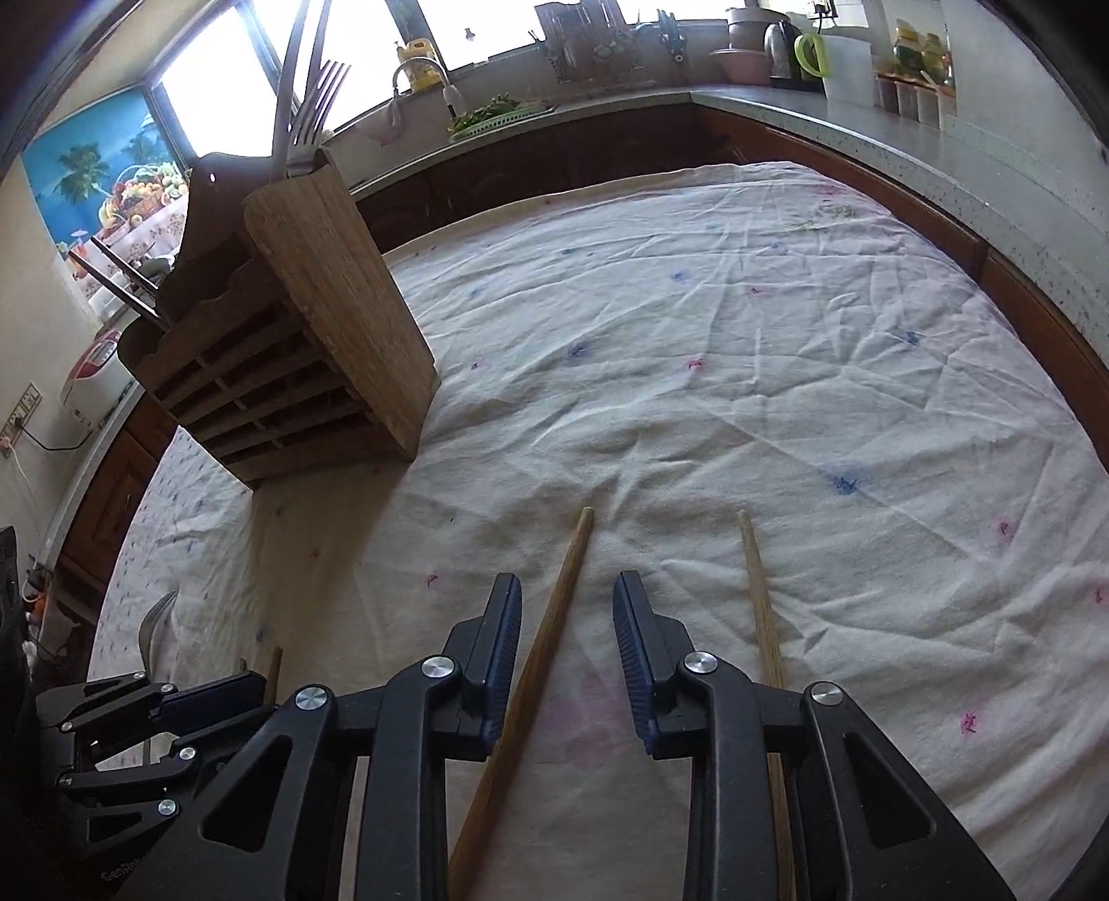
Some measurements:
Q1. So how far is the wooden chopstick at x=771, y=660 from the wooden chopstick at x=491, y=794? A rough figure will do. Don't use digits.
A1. eighty-eight millimetres

